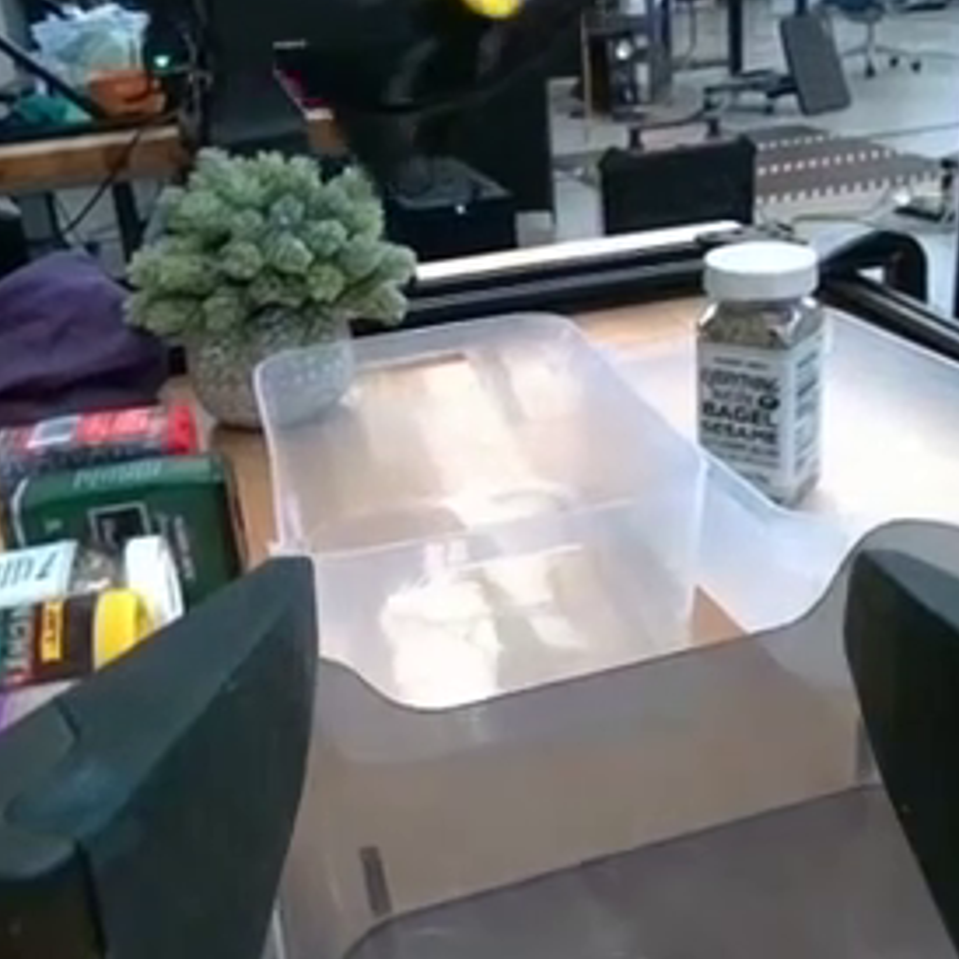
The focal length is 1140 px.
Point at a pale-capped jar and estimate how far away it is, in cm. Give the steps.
Position in the image: (757, 365)
Endpoints: (698, 374), (820, 374)
Apparent span = 820 − 698 = 122 px
Actual span ≈ 5.0 cm
Depth = focal length × actual span ÷ apparent span = 1140 × 5.0 ÷ 122 = 46.7 cm
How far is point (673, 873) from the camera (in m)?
0.306
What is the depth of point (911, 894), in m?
0.291
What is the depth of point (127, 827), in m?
0.063
